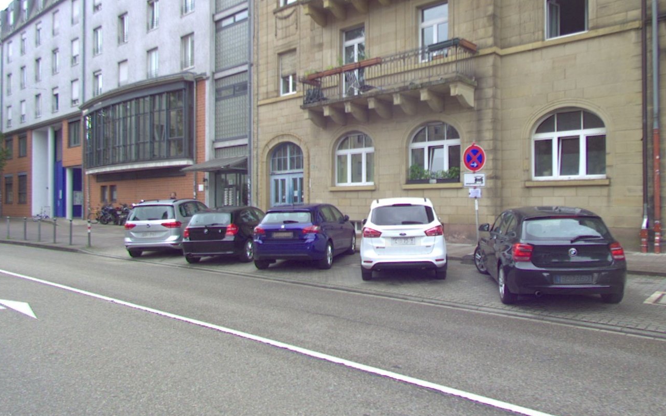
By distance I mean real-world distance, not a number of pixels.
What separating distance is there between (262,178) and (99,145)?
1437cm

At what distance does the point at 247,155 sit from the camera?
22.7 metres

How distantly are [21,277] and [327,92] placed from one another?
11.2 meters

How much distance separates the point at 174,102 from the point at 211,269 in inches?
681

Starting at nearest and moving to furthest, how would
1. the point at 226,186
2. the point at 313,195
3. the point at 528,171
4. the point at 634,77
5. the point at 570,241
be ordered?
the point at 570,241
the point at 634,77
the point at 528,171
the point at 313,195
the point at 226,186

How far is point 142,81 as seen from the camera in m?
29.5

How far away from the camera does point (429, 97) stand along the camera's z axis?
1473 cm

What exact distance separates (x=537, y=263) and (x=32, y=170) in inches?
1758

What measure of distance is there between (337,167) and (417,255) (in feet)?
31.5

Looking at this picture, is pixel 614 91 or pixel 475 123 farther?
pixel 475 123

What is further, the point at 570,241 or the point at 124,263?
the point at 124,263

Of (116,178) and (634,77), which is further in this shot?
(116,178)

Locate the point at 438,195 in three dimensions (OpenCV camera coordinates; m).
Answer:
(3.20, -0.37, 15.47)

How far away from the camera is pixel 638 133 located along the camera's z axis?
472 inches

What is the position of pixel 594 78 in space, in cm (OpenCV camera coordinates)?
(668, -321, 1267)

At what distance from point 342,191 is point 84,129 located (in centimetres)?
2399

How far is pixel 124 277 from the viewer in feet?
37.9

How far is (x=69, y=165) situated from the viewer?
121 feet

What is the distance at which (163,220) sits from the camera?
15.1m

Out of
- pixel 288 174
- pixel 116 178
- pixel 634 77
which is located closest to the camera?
pixel 634 77

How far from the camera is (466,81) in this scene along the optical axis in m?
14.1

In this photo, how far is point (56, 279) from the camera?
36.5 feet

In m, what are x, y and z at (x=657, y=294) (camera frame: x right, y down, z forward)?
(5.17, 1.34, 7.97)
